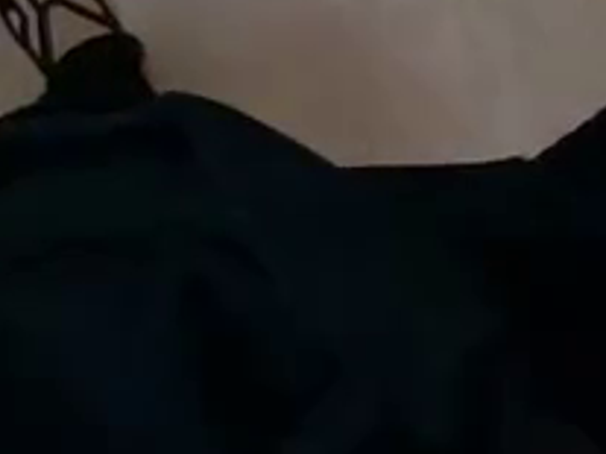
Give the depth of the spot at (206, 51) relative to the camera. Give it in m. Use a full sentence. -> The spot at (206, 51) is at a depth of 0.243 metres.
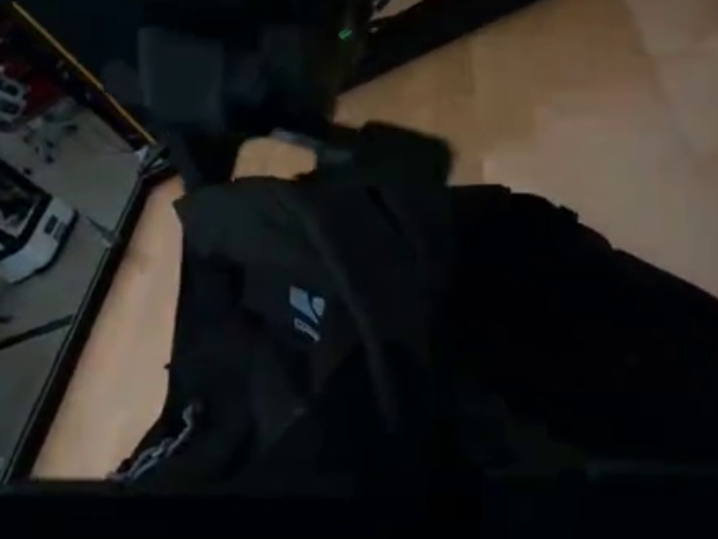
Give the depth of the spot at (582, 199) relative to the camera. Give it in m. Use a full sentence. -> The spot at (582, 199) is at a depth of 0.362 metres.
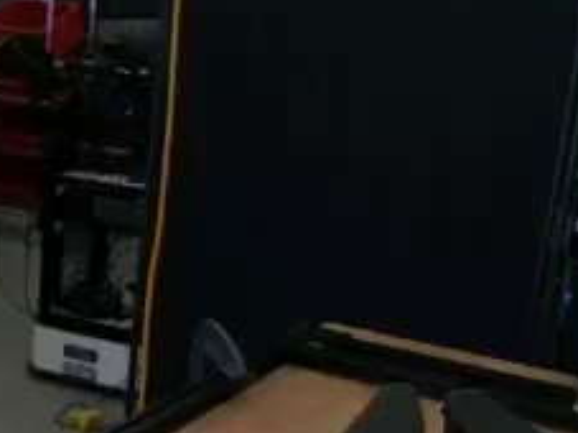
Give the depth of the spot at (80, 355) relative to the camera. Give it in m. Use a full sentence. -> The spot at (80, 355) is at a depth of 3.198 metres.
